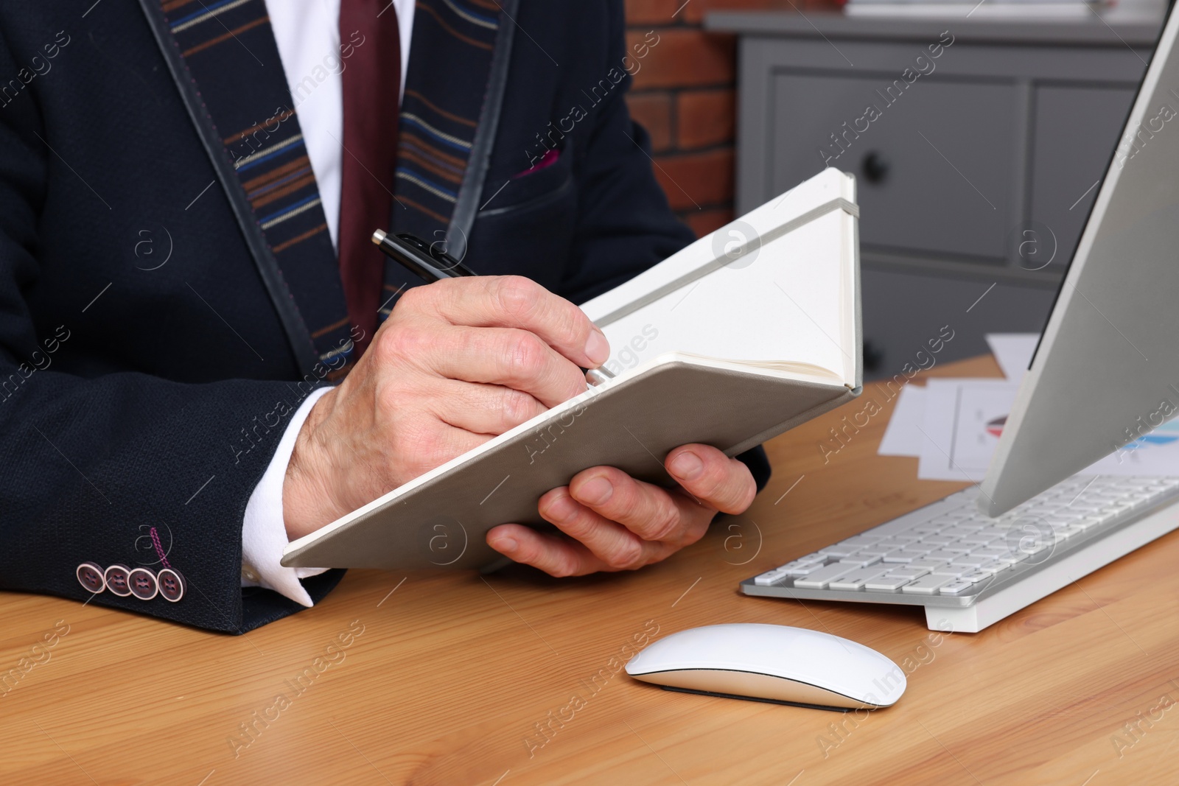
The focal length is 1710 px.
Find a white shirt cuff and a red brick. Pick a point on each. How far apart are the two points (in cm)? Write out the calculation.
White shirt cuff: pixel (273, 522), depth ≈ 72.1 cm
Red brick: pixel (684, 59), depth ≈ 183.2 cm
Gap across the image ≈ 47.4 cm
Depth gap = 183.2 − 72.1 = 111.1 cm
Total distance = √(gap across the image² + depth gap²) = √(47.4² + 111.1²) = 120.8 cm
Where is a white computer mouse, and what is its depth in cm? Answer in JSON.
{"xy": [770, 666], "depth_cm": 63.3}
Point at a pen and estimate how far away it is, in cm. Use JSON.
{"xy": [441, 270], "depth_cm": 78.8}
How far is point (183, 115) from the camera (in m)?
0.85
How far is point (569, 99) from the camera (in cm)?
105.1
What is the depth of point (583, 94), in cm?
106.2
